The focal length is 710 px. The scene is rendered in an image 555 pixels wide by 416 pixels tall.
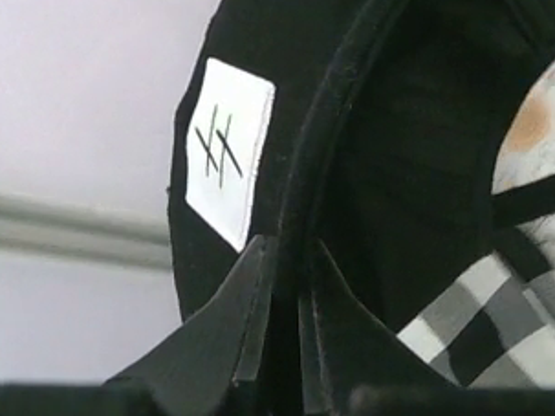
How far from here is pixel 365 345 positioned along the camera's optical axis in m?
0.089

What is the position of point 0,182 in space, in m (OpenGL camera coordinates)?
(-0.188, 0.018, -0.489)

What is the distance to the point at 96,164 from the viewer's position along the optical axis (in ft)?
1.642

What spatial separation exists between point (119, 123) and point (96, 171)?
5.5cm

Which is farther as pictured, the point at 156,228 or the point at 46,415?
the point at 156,228

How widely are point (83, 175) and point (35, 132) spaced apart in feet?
0.193

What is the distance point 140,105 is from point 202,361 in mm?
393

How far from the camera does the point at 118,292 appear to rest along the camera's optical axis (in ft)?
1.800

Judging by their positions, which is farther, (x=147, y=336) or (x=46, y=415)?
(x=147, y=336)

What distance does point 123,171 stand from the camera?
518mm

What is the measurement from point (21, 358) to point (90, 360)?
0.164 feet

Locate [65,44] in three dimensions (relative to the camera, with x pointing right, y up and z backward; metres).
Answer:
(-0.119, 0.092, -0.398)

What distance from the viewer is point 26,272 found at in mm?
505

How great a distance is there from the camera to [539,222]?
1.478 feet

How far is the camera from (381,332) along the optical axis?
9.4cm

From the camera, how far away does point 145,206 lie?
22.18 inches
